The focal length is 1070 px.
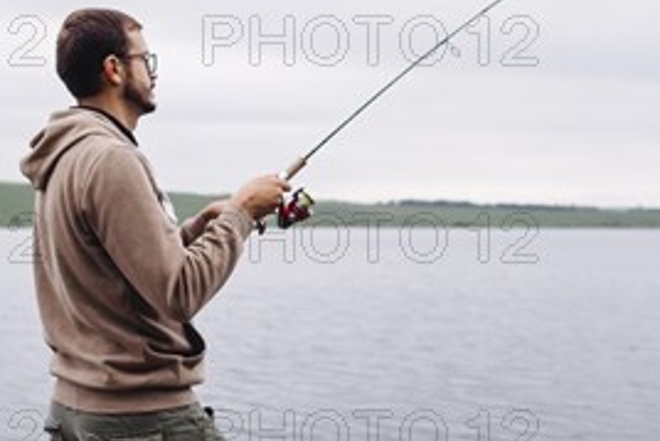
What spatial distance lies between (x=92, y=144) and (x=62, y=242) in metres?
0.31

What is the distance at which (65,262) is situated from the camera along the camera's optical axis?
3.27 m

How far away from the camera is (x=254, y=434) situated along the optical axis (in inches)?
652

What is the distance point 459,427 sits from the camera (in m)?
17.3

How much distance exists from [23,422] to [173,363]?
1544 centimetres

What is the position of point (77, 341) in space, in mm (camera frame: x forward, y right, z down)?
(3333, -765, 373)

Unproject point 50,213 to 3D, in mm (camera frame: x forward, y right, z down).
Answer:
(3310, -830, -16)

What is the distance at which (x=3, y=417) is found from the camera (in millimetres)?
18237

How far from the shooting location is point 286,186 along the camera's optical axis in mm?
3650

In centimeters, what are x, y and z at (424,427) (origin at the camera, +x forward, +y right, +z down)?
(1717, 154, 338)

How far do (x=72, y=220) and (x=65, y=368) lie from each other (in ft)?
1.56

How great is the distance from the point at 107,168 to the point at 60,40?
21.8 inches

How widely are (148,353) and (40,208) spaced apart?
58cm

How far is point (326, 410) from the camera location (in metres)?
18.9

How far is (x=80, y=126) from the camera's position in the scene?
3.32 metres

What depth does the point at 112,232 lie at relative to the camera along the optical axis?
3131 mm

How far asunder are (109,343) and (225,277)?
0.41 metres

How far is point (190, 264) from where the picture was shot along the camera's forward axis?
316 centimetres
